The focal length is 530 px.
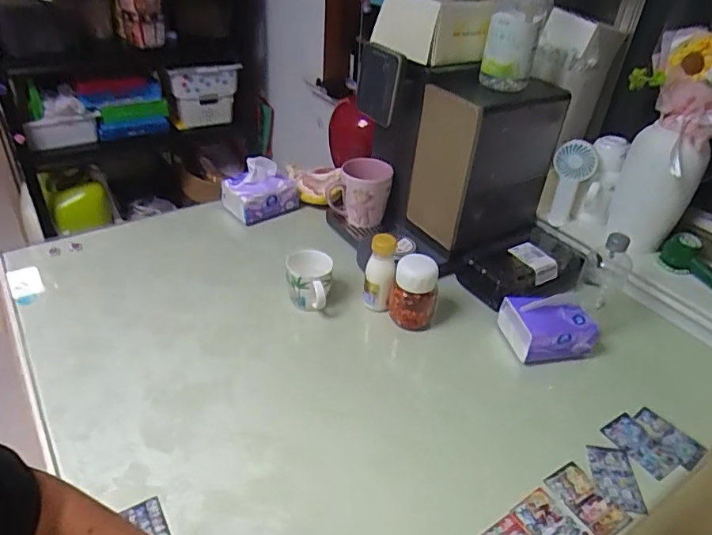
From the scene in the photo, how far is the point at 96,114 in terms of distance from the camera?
172.8 cm

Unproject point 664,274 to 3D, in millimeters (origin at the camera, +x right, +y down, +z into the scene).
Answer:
(569, 12, 983)

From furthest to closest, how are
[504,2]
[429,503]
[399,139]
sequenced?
[399,139]
[504,2]
[429,503]

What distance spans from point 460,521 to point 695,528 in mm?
556

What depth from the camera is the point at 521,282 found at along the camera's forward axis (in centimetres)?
98.5

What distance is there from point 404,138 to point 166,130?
107.9cm

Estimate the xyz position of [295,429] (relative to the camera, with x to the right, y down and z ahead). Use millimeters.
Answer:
(-82, 220, 725)

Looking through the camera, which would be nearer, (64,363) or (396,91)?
(64,363)

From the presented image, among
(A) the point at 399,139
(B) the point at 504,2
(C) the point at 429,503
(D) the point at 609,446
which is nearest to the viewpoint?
(C) the point at 429,503

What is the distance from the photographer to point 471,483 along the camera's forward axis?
68.4 centimetres

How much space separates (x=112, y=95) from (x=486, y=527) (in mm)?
1604

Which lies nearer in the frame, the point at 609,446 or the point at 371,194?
the point at 609,446

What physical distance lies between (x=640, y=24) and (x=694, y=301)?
0.55 meters

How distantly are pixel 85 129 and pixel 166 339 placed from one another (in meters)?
1.23

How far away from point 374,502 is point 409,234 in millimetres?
513

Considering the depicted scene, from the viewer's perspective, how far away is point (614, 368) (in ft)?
2.88

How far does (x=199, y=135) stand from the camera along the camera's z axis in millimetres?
2010

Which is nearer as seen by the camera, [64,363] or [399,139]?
[64,363]

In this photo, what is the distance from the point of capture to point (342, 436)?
724 millimetres

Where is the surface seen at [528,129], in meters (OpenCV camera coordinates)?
(0.308, -0.246, 0.950)

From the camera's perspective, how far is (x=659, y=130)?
94.4cm

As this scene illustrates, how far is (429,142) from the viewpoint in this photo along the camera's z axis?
99.8 centimetres

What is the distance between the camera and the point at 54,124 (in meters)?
1.68
